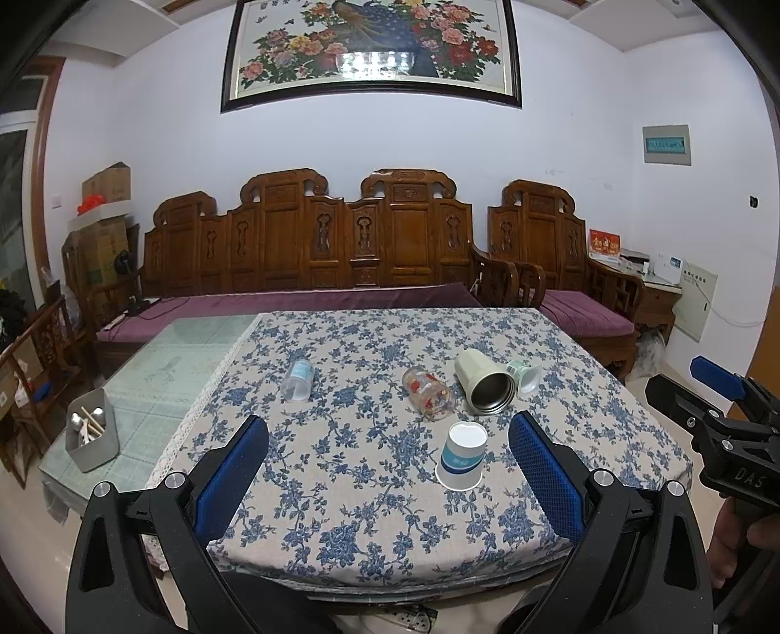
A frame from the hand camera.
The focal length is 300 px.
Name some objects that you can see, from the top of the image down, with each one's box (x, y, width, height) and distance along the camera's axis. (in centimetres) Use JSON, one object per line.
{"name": "wooden sofa", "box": [85, 169, 436, 207], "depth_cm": 154.6}
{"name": "wooden armchair", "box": [488, 180, 157, 201], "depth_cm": 135.4}
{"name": "white paper cup", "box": [455, 349, 62, 67], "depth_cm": 54.8}
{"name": "clear plastic bottle", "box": [280, 359, 34, 41], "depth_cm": 54.2}
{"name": "white paper cup", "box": [507, 361, 34, 35], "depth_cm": 56.6}
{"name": "white paper cup", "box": [435, 421, 53, 71], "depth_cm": 36.0}

